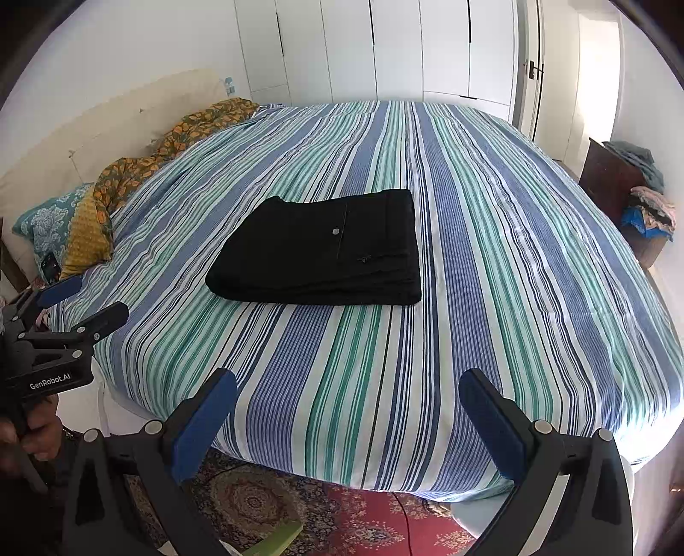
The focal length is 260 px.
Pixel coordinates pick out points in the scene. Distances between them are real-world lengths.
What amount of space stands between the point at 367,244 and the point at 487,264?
190 millimetres

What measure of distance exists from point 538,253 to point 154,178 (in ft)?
3.641

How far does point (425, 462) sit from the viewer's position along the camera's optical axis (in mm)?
205

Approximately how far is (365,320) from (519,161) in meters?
0.775

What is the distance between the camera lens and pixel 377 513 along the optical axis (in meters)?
0.490

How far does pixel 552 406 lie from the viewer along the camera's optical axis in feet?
0.648

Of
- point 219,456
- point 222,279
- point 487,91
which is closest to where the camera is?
point 222,279

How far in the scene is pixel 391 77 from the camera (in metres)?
1.643

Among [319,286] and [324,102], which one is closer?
[319,286]

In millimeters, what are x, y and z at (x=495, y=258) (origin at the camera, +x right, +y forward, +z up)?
(236, 367, 56)

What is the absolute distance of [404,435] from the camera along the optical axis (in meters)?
0.214

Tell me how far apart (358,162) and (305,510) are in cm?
92.8

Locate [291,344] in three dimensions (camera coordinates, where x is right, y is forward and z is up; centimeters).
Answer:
(-6.1, 29.0, -5.7)

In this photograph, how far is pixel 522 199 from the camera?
47.5cm

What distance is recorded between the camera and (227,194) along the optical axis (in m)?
0.601

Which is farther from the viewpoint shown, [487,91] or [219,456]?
[487,91]

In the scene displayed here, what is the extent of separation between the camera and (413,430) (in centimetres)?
21.5
